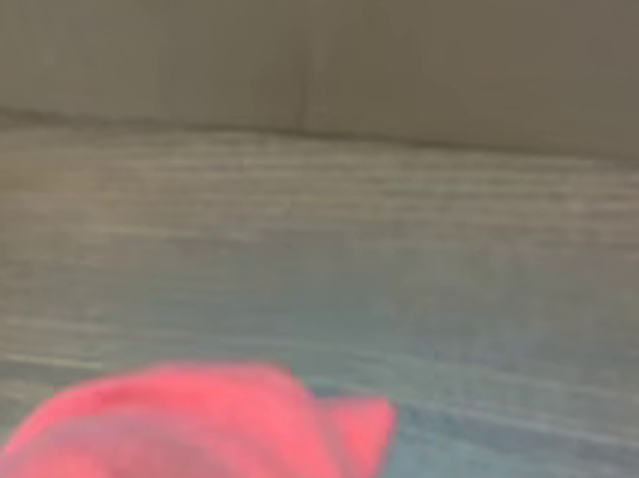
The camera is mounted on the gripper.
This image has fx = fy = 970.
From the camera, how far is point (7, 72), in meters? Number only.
0.543
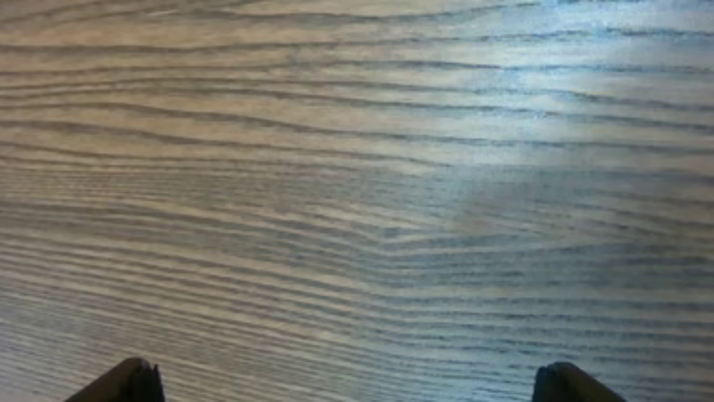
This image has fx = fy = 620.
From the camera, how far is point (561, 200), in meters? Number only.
0.175
